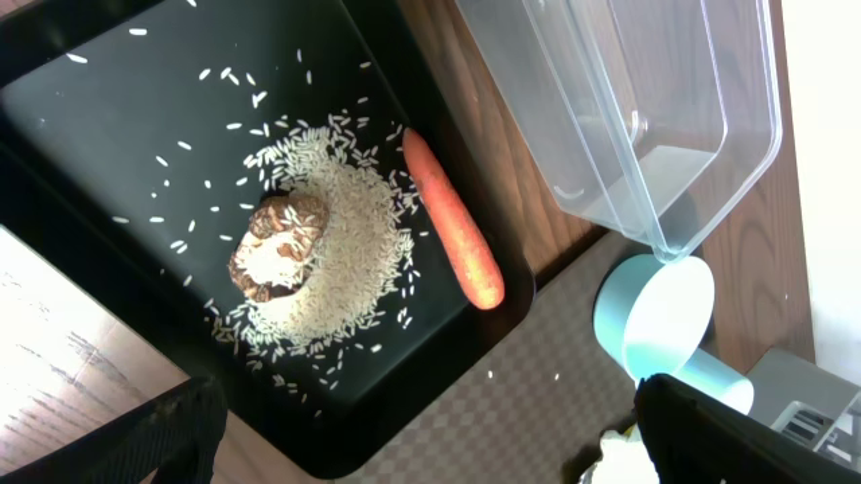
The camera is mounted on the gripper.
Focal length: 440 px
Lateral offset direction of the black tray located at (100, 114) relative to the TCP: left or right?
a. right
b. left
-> b
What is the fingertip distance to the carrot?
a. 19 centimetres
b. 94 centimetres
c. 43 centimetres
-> a
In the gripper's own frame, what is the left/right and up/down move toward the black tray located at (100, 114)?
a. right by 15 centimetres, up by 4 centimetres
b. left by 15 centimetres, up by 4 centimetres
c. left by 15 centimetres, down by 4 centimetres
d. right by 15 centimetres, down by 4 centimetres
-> b
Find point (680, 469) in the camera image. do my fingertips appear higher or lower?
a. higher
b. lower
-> a
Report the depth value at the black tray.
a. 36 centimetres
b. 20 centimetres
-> b
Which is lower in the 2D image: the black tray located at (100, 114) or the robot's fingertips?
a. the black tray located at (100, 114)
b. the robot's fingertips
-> b
